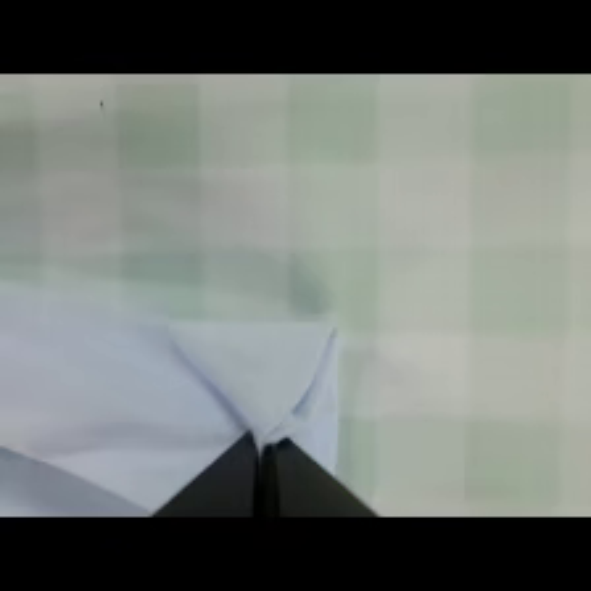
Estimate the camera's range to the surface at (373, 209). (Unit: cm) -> 28.0 centimetres
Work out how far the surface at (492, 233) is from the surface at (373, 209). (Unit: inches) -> 2.1 inches
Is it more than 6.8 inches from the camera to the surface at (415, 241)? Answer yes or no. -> Yes
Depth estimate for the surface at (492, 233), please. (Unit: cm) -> 27.5 centimetres
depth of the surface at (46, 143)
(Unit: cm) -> 29.8 centimetres
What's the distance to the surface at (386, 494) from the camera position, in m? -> 0.302 metres
